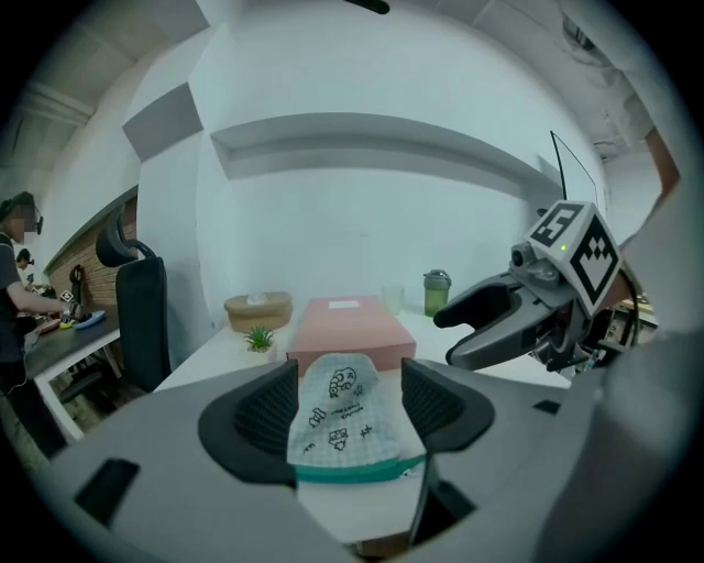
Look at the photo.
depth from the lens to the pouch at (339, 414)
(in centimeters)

Maybe 18.6cm.

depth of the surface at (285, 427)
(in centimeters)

Maybe 7.0cm.

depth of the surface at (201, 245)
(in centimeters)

Maybe 44.9cm.

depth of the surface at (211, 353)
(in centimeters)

Maybe 32.3cm.

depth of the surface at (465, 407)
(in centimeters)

Maybe 4.2cm.

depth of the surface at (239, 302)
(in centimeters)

Maybe 45.8cm.

